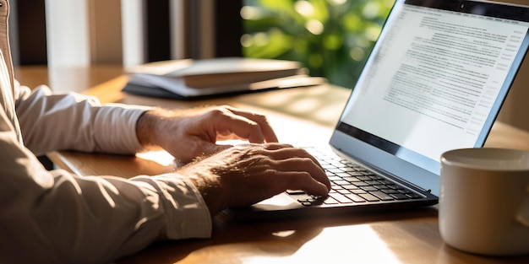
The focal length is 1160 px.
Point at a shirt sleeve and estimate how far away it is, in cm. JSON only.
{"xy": [74, 122], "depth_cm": 165.0}
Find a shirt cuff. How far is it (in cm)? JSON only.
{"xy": [182, 207], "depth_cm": 121.5}
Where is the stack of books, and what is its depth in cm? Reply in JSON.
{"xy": [215, 78], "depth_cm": 212.3}
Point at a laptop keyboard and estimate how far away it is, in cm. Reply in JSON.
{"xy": [352, 183], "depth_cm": 138.1}
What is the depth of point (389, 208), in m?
1.307
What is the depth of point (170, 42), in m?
2.953
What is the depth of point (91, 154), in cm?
160.8
